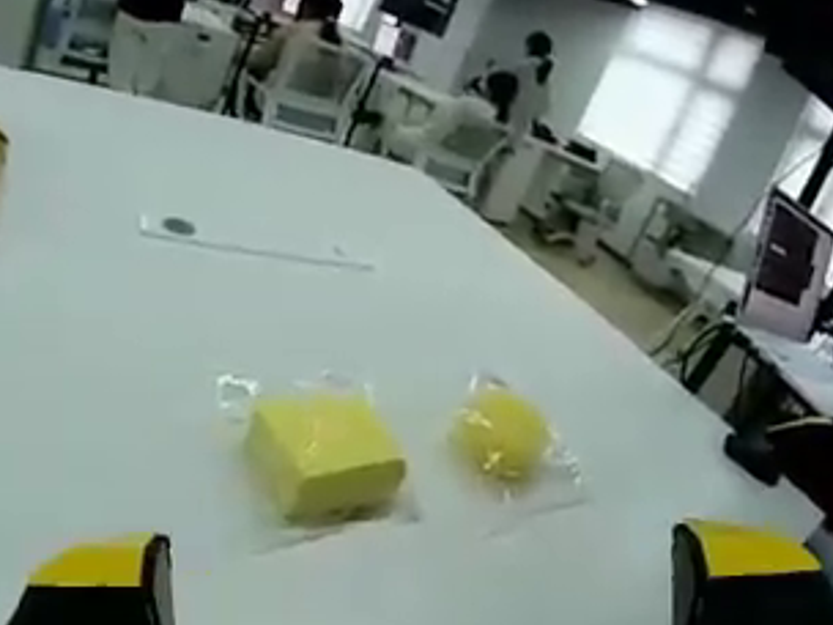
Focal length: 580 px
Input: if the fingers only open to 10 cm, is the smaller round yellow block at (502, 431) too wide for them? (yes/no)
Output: no
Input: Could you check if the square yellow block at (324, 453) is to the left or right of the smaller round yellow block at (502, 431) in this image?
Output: left
